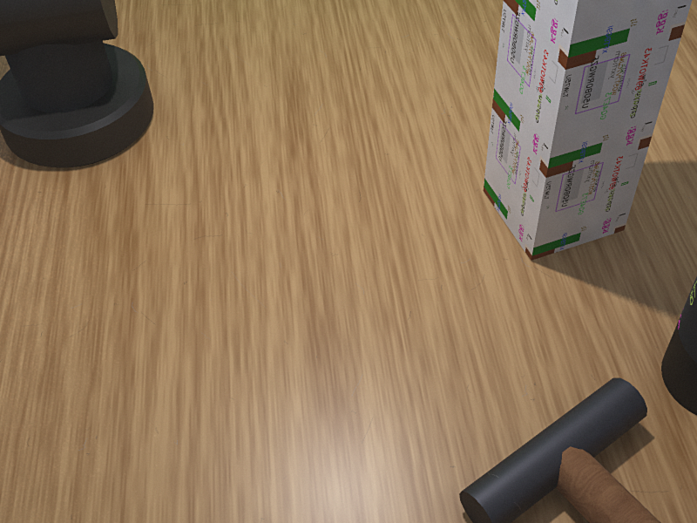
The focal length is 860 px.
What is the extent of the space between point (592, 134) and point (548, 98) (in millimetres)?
38

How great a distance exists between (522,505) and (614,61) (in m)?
0.233

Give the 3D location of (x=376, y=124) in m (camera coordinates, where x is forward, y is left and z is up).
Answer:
(0.649, -0.021, 0.104)

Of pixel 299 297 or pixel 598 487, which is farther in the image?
pixel 299 297

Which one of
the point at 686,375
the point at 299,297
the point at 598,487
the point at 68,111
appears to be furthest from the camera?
the point at 68,111

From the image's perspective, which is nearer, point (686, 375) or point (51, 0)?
point (686, 375)

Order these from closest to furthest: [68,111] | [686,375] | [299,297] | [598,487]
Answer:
1. [598,487]
2. [686,375]
3. [299,297]
4. [68,111]

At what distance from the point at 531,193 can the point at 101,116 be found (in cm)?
30.9

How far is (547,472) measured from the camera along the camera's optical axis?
0.433m

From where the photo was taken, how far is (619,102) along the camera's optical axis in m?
0.473

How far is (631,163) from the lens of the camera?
51.7 centimetres

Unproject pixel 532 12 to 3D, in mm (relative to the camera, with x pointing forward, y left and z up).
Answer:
(455, -98, 132)

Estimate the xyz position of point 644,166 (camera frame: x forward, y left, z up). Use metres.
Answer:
(0.607, -0.210, 0.068)

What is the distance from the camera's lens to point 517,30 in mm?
477

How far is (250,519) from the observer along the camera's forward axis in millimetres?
449

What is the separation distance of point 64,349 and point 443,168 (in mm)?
285

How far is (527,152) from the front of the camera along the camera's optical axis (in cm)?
51.1

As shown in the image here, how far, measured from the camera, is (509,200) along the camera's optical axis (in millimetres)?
558

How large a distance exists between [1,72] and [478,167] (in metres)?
0.404

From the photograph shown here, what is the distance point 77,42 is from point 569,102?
33.3 cm

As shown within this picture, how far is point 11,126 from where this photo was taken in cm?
61.3

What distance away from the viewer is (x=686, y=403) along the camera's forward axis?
1.562 feet

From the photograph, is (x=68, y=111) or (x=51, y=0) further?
(x=68, y=111)
